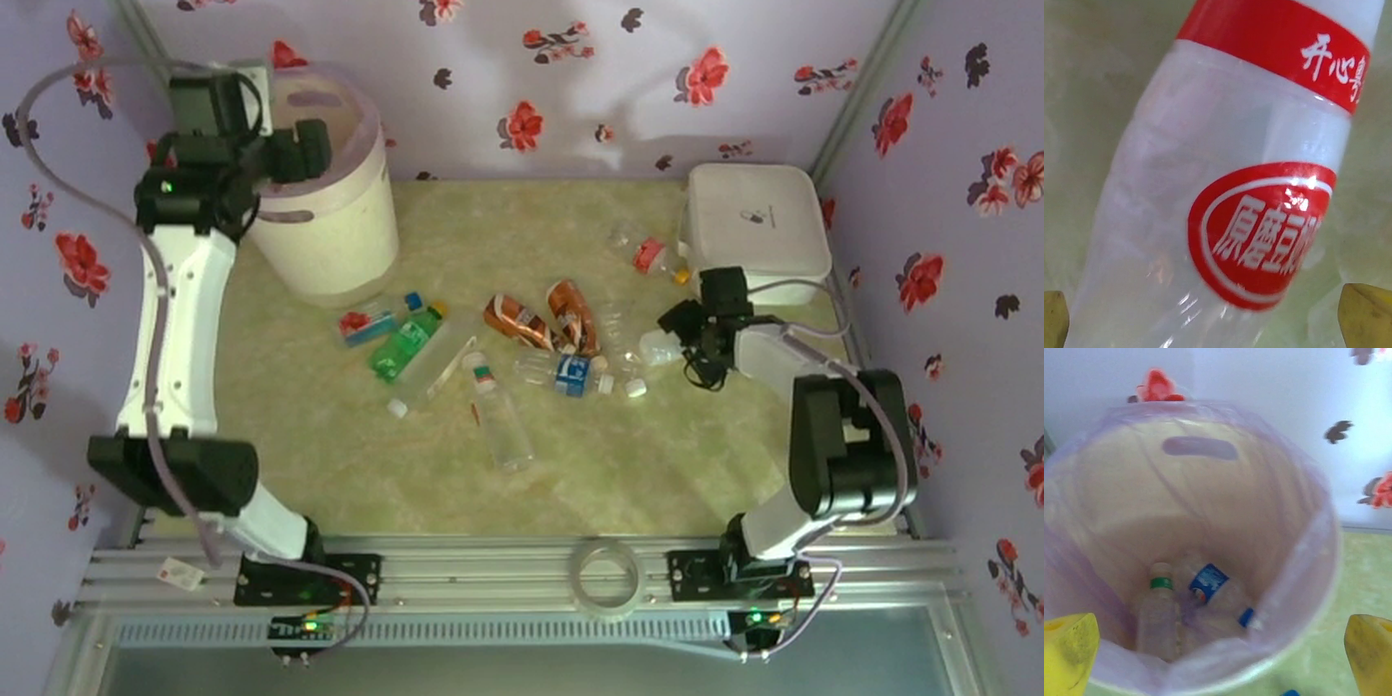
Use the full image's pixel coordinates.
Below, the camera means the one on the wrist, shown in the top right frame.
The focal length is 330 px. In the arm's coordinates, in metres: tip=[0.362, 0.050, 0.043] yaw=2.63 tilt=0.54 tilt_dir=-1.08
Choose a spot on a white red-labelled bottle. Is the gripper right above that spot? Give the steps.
White red-labelled bottle: pixel (1228, 184)
Going straight down, the gripper lands at: (1203, 304)
Offset right in the picture ≈ 0.015 m
Offset up in the picture ≈ 0.038 m
Picture right, in the arm's axes = (cos(yaw), sin(yaw)) = (cos(2.63), sin(2.63)) = (-0.872, 0.490)
Picture up, in the arm's axes = (-sin(yaw), cos(yaw)) = (-0.490, -0.872)
Move = offset right * picture right + offset up * picture up = 0.015 * (-0.872, 0.490) + 0.038 * (-0.490, -0.872) = (-0.032, -0.026) m
New position = tip + move = (0.362, 0.050) + (-0.032, -0.026) = (0.330, 0.024) m
Distance to move = sqrt((-0.032)^2 + (-0.026)^2) = 0.041 m
Lined up (within 0.02 m)? 0.041 >= 0.02, so no
